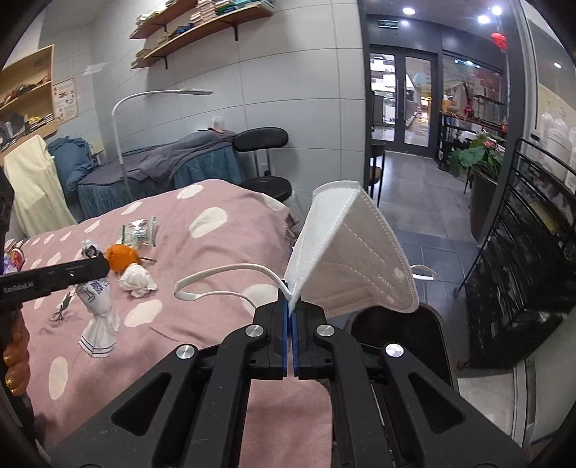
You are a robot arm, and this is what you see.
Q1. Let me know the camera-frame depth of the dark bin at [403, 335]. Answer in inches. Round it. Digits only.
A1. 17

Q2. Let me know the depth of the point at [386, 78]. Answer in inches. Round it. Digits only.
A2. 116

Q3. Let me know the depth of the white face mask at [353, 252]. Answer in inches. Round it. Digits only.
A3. 5

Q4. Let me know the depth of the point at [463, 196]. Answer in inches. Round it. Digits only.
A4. 85

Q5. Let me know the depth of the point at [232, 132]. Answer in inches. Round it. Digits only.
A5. 49

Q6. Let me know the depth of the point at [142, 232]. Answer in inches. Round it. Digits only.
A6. 14

